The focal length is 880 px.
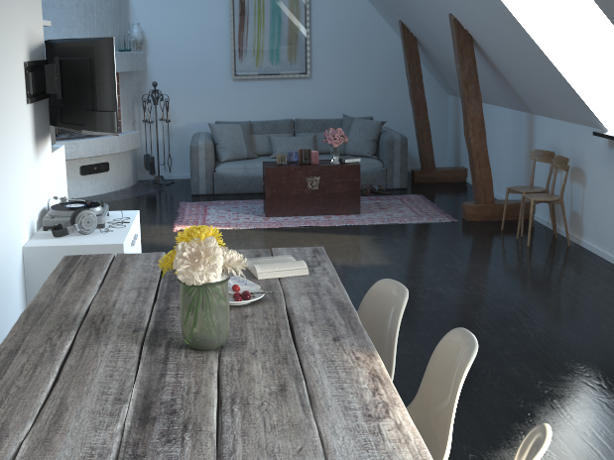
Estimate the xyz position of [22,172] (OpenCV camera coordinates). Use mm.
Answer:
(-1717, -344, 5189)

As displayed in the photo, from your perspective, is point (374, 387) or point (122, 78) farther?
point (122, 78)

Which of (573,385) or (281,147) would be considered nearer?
(573,385)

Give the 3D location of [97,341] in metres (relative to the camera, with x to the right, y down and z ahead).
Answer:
(-0.64, 0.34, 2.65)

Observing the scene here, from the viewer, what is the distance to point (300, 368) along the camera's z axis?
2.44m

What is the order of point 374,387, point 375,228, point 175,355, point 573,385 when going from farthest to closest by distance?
point 375,228
point 573,385
point 175,355
point 374,387

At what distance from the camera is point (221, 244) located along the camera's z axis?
2537mm

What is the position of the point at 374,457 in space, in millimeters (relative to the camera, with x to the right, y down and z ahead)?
(144, 490, 1920)

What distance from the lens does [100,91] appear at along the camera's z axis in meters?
5.56

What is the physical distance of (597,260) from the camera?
6.76 m

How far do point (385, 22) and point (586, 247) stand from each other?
476cm

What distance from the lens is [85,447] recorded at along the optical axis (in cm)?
195

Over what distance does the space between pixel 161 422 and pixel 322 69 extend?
360 inches

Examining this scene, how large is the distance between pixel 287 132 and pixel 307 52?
1.15 m

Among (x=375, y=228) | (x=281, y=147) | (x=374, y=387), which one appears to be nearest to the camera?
(x=374, y=387)

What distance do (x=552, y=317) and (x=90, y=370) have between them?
3.63 meters

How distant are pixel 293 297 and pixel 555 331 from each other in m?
2.55

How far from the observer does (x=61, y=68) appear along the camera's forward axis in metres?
5.92

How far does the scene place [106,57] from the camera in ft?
18.0

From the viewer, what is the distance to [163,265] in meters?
2.54

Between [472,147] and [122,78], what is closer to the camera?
[472,147]

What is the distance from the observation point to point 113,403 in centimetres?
219

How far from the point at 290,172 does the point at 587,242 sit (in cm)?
277
